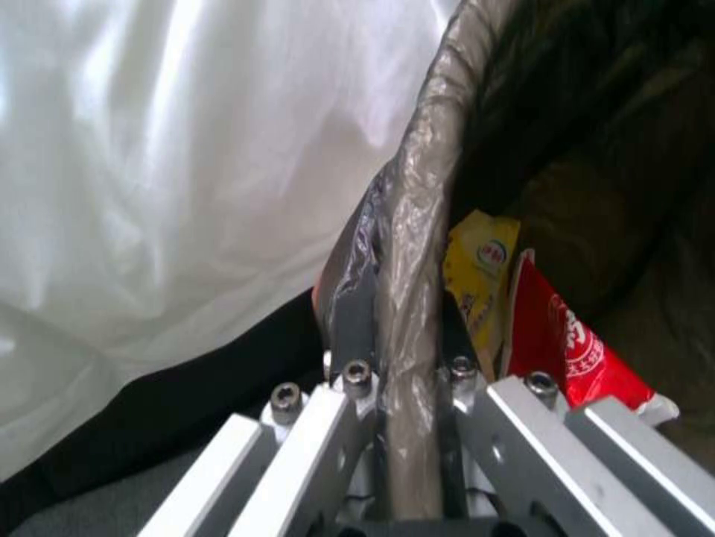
The depth of the surface at (56, 45) is 136 mm.
The picture puts the surface at (636, 54) at a depth of 201 mm.
Seen from the camera, the surface at (100, 488) lies further off than the surface at (58, 195) by about 169 mm.
The camera sees the surface at (201, 150) at a depth of 168 mm.
From where the picture was taken, the surface at (130, 501) is about 323 mm away.
